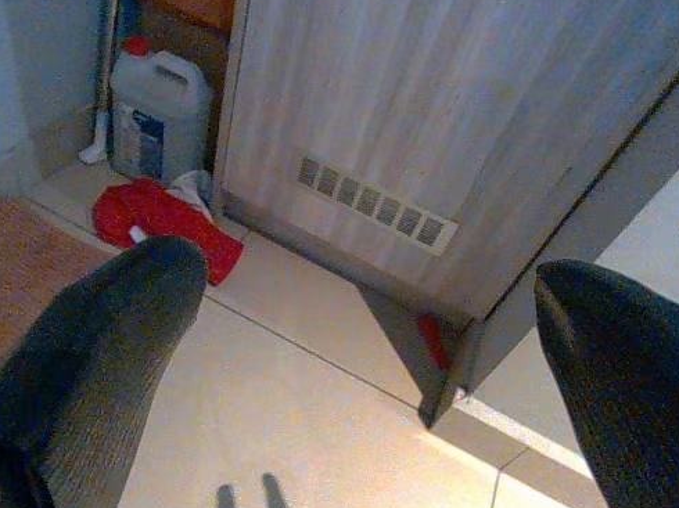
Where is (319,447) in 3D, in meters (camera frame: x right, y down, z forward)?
(-0.029, 0.277, 0.823)

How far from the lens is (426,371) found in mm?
941

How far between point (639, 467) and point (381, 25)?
685mm

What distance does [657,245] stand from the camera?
56.5cm

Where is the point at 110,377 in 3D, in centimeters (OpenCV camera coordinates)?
(-2.8, 1.5, 6.9)

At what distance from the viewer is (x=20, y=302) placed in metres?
0.813

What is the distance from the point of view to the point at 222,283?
3.096 feet

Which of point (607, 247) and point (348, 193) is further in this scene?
point (348, 193)

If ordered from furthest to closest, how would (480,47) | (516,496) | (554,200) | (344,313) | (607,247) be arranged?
(344,313), (516,496), (554,200), (480,47), (607,247)

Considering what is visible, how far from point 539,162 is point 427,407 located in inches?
16.29

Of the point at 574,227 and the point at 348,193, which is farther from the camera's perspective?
the point at 348,193

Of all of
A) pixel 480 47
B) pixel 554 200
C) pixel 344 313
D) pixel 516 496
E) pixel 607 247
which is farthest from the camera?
pixel 344 313

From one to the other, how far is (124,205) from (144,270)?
3.004ft

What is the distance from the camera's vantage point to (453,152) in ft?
2.504

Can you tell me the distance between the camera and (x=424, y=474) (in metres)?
0.839

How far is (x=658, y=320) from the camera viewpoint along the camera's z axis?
8.0 centimetres

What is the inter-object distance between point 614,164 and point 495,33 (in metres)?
0.204

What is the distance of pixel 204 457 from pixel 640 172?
638 millimetres

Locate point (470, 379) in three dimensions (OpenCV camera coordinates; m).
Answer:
(0.187, 0.180, 0.831)

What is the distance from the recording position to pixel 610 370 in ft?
0.273

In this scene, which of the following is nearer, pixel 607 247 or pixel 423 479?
pixel 607 247

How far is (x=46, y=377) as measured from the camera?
0.062 meters

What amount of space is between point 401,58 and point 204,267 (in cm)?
65.6
